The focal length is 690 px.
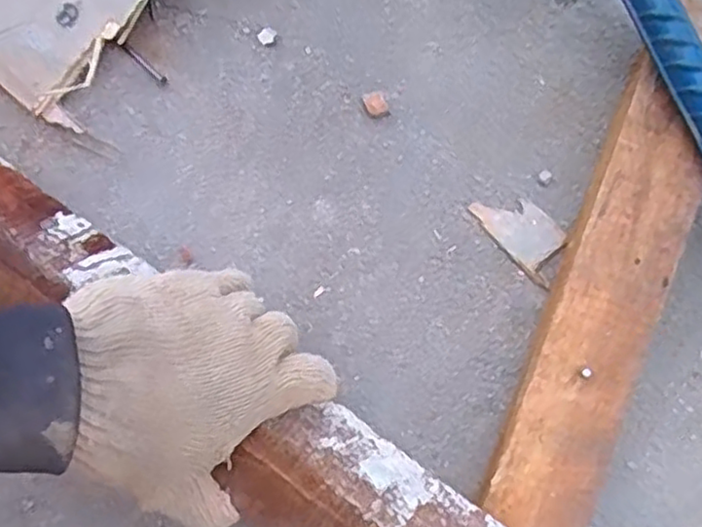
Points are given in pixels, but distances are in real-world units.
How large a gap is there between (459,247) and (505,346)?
0.065 m

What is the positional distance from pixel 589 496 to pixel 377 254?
17.9 centimetres

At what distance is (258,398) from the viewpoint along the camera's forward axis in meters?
0.302

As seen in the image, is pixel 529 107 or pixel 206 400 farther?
pixel 529 107

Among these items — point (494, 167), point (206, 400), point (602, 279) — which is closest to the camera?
point (206, 400)

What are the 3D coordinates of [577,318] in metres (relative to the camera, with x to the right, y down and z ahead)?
(0.124, 0.030, 0.372)

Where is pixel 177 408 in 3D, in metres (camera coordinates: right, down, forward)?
(-0.072, 0.060, 0.287)

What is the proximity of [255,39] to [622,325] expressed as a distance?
0.281m

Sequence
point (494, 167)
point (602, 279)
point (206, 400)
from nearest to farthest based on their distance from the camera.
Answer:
point (206, 400) < point (602, 279) < point (494, 167)

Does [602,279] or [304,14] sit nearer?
[602,279]

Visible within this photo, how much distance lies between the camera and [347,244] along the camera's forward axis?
0.419m

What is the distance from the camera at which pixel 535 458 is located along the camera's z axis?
363 mm

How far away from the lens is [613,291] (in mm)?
373

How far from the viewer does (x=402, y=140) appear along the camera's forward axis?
1.398 ft

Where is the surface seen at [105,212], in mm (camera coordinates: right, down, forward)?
(-154, -32, 434)

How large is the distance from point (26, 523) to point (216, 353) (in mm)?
205

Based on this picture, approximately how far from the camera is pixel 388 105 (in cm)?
42.6

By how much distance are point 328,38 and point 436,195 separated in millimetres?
123

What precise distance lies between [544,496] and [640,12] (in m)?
0.266

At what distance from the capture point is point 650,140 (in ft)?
1.248

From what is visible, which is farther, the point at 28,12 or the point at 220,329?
the point at 28,12

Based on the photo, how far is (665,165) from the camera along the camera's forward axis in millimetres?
379

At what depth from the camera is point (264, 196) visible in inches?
16.86
